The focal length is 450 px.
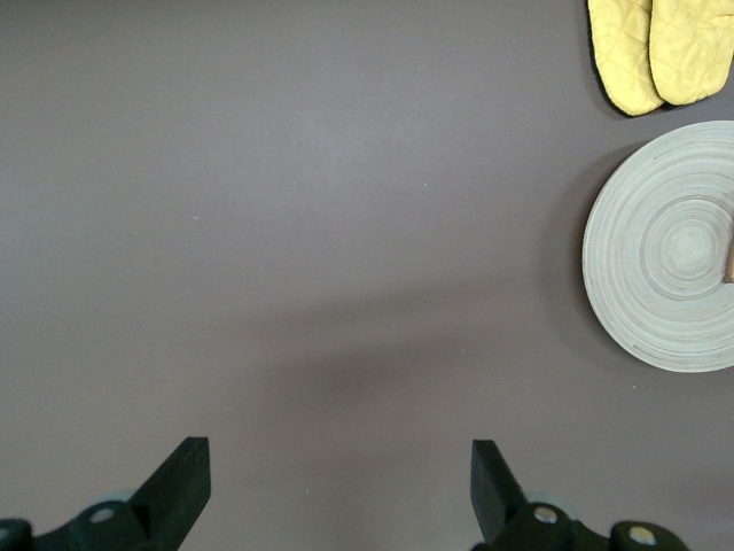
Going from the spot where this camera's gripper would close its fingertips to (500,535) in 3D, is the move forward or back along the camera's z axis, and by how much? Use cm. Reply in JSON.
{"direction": "back", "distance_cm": 6.6}

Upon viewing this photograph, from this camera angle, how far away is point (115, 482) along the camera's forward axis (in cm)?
58.3

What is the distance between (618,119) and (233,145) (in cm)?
45.8

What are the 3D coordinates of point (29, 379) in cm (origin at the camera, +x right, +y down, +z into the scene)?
(-43.3, 12.5, 55.9)

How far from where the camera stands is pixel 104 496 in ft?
1.920

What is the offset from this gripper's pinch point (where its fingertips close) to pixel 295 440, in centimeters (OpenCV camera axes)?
(-8.8, 14.6, 41.4)

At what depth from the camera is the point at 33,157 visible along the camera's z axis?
1.698ft

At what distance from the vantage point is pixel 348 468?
0.586 metres

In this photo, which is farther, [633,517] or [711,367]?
[633,517]

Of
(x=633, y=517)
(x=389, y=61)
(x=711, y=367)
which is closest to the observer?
(x=389, y=61)

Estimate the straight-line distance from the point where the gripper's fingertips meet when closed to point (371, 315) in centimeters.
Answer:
39.1

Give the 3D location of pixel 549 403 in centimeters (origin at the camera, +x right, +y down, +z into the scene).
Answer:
(23.5, 16.1, 58.0)

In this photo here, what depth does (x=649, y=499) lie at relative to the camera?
0.606 metres

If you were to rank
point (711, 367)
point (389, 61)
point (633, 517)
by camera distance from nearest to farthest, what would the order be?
point (389, 61)
point (711, 367)
point (633, 517)

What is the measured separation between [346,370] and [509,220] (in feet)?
0.900

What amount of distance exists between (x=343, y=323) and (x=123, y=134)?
1.120 ft

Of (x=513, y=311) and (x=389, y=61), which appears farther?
(x=513, y=311)

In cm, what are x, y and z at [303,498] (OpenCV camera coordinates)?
(-9.0, 29.2, 59.2)

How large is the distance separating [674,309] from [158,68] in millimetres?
684

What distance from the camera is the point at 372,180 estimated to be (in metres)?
0.530

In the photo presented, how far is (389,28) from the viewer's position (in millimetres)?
503

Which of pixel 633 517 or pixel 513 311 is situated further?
pixel 633 517

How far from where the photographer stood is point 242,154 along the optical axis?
522 mm

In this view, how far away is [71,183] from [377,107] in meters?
0.373

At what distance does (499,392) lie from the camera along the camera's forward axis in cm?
57.6

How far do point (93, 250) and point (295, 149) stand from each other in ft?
0.902

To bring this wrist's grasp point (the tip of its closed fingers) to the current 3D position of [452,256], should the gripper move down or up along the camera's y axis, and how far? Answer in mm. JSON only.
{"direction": "up", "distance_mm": 92}
